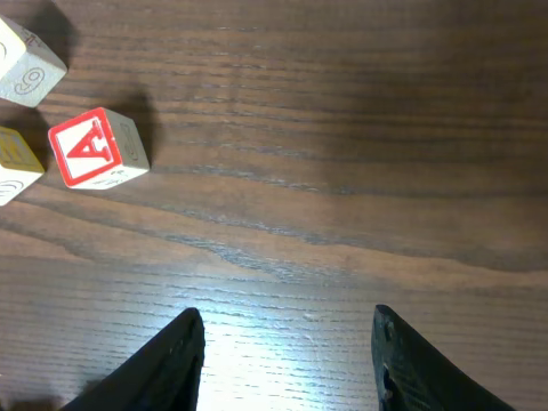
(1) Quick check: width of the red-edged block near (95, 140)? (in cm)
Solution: 3.9 cm
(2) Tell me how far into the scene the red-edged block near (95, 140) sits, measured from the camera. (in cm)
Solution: 16.9 cm
